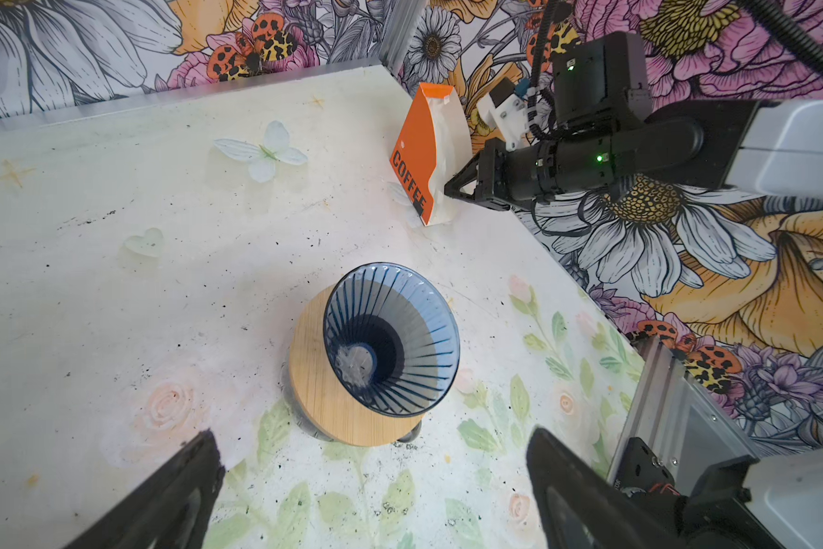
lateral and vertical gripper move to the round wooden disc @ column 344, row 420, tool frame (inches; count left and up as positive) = +0.8, -3.8
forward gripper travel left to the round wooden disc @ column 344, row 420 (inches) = 3.6
